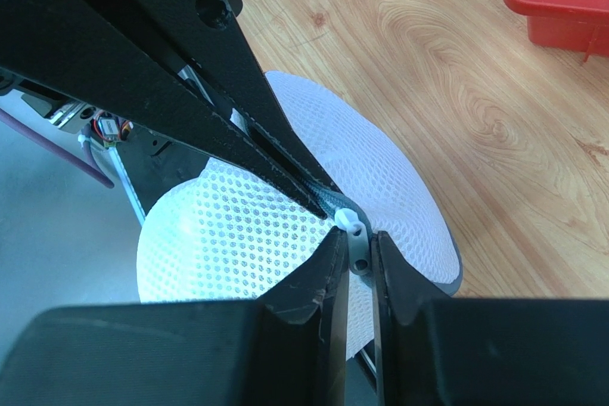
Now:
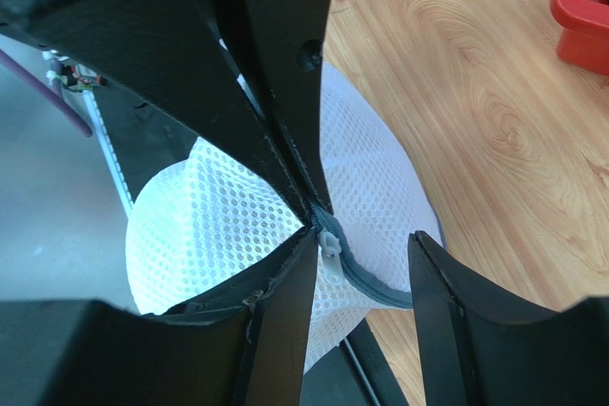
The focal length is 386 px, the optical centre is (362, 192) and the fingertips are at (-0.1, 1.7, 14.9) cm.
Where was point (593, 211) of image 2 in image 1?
[590, 191]
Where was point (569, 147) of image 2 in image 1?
[556, 130]
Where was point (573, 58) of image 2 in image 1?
[545, 40]
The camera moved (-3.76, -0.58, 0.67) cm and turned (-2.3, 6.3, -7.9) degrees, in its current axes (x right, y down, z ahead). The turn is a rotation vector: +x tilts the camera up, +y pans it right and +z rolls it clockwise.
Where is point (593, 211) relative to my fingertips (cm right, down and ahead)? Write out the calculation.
Match in image 1: (590, 191)
Lens distortion: small
With the camera's turn undone = (590, 191) rotated by (2.3, -6.3, 7.9) degrees = (535, 203)
Parallax in x = 535 - 593 = -58 px
Pixels from centre = 535 - 362 = 173 px
Depth = (focal length × move right - pixels from centre × move ahead) / parallax = (386 × (-3.76) - 173 × 0.67) / (-58) = (-1451.36 - 115.91) / (-58) = -1567.27 / (-58) = 27.0 cm
Right of the camera ≈ 16.3 cm
Down from the camera ≈ 1.4 cm
From the fingertips = (right, down, depth) - fingertips = (16.3, 1.4, 27.0) - (-0.1, 1.7, 14.9) = (16.4, -0.3, 12.1) cm
Between the fingers? no
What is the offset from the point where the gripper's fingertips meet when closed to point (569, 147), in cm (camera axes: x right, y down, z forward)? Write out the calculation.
Match in image 1: (556, 130)
Lens distortion: small
With the camera's turn undone = (556, 130) rotated by (2.3, -6.3, 7.9) degrees = (514, 141)
Parallax in x = 514 - 569 = -55 px
Pixels from centre = 514 - 362 = 152 px
Depth = (focal length × move right - pixels from centre × move ahead) / parallax = (386 × (-3.76) - 152 × 0.67) / (-55) = (-1451.36 - 101.84) / (-55) = -1553.2 / (-55) = 28.2 cm
Right of the camera ≈ 15.3 cm
Down from the camera ≈ -3.3 cm
From the fingertips = (right, down, depth) - fingertips = (15.3, -3.3, 28.2) - (-0.1, 1.7, 14.9) = (15.4, -5.0, 13.3) cm
Between the fingers? no
